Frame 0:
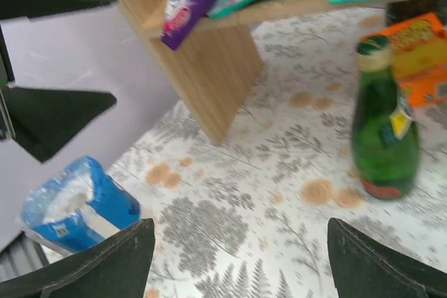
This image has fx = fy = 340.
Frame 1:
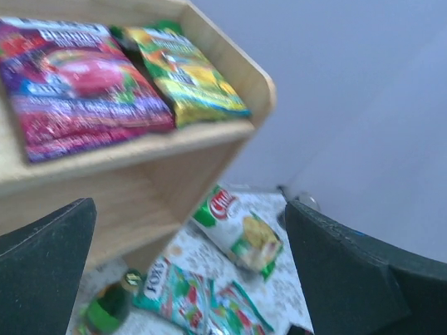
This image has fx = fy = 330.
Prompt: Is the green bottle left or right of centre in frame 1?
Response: left

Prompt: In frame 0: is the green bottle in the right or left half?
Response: right

